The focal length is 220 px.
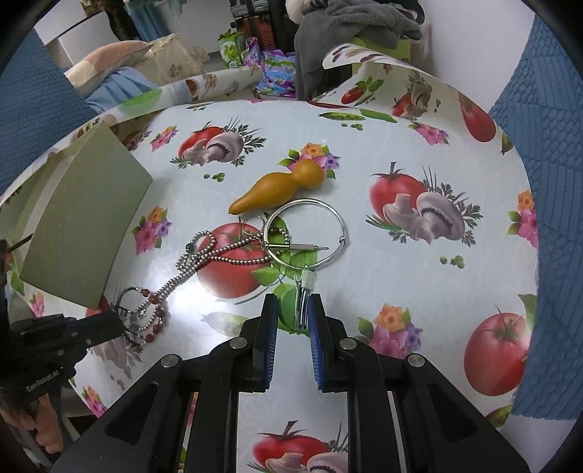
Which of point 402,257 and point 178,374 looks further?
point 402,257

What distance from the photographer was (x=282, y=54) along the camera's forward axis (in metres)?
0.992

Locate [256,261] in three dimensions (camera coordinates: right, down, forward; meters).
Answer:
(-0.027, 0.015, 0.180)

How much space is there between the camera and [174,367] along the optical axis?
0.210 ft

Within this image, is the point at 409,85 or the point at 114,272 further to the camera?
the point at 409,85

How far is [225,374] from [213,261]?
0.131m

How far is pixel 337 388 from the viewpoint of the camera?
0.067 meters

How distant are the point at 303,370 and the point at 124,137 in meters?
0.529

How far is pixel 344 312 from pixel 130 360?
205 millimetres

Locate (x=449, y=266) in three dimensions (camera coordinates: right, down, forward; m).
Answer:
(0.137, 0.020, 0.156)

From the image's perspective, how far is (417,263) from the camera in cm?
16.4

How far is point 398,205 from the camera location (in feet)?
0.615

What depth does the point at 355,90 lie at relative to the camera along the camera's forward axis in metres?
0.432

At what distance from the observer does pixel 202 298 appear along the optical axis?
0.171m

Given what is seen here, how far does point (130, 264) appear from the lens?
0.193m

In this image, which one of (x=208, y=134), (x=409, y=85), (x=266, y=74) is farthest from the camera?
(x=266, y=74)

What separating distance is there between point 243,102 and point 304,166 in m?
0.192

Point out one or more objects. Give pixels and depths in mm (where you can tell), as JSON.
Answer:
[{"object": "fruit-and-flower oilcloth", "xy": [419, 291], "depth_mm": 154}, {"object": "silver bead chain", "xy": [214, 251]}, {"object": "silver bangle", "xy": [309, 233]}, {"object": "orange gourd", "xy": [284, 185], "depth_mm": 182}]
